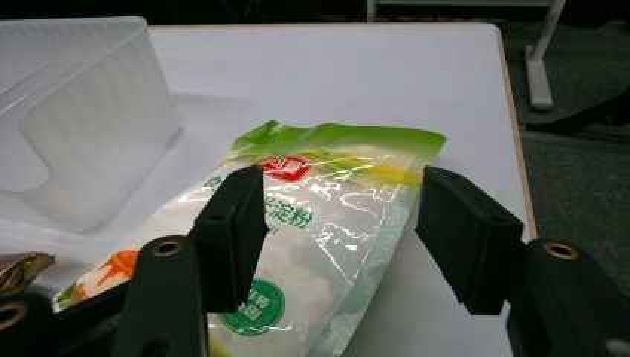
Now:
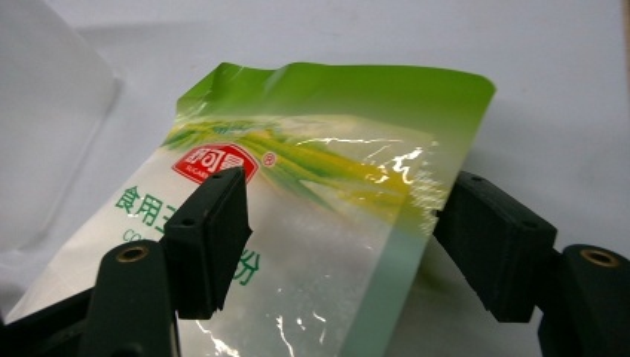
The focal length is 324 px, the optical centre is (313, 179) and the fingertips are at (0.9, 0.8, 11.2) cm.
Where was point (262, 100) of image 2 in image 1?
[300, 142]
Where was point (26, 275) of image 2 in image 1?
[84, 252]
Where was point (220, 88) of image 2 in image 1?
[267, 136]
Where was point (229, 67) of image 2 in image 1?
[276, 124]
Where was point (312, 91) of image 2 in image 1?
[337, 138]
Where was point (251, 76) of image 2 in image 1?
[289, 131]
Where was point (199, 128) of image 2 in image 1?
[255, 153]
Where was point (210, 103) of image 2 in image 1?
[256, 145]
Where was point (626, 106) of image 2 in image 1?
[515, 165]
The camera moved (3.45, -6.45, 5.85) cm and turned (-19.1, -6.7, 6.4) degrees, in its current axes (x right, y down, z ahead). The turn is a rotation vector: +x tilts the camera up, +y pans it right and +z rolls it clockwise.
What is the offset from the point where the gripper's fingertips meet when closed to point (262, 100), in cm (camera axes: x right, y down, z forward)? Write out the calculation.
Same point in image 1: (300, 142)
Lens distortion: small
Corrected for the turn = (300, 142) rotated by (19.1, 6.7, -6.4) degrees = (328, 23)
Disparity in y = 23 - 100 = -77 px
Pixels from centre = 23 - 179 = -156 px
Depth = (focal length * move down - pixels from centre * move ahead) / disparity = (324 * (-6.45) - (-156) * 5.85) / (-77) = (-2089.8 - (-912.6)) / (-77) = -1177.2 / (-77) = 15.3 cm
Right of the camera = (x - centre x) * depth / focal length = (262 - 313) * 15.3 / 324 = -2.4 cm
Down from the camera = (y - centre y) * depth / focal length = (100 - 179) * 15.3 / 324 = -3.7 cm
From the fingertips = (right, down, depth) - fingertips = (-2.4, -3.7, 15.3) - (0.9, 0.8, 11.2) = (-3.3, -4.5, 4.1) cm
Would closing now pinch that exact spot? no
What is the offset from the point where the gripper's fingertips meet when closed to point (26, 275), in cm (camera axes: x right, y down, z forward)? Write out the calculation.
Same point in image 1: (84, 252)
Lens distortion: small
Corrected for the turn = (84, 252) rotated by (19.1, 6.7, -6.4) degrees = (145, 162)
Disparity in x = 145 - 26 = 119 px
Pixels from centre = 145 - 313 = -168 px
Depth = (focal length * move right - pixels from centre * move ahead) / disparity = (324 * 3.45 - (-168) * 5.85) / 119 = (1117.8 - (-982.8)) / 119 = 2100.6 / 119 = 17.7 cm
Right of the camera ≈ -15.9 cm
Down from the camera ≈ 5.3 cm
From the fingertips = (right, down, depth) - fingertips = (-15.9, 5.3, 17.7) - (0.9, 0.8, 11.2) = (-16.8, 4.5, 6.5) cm
Would closing now pinch that exact spot? no
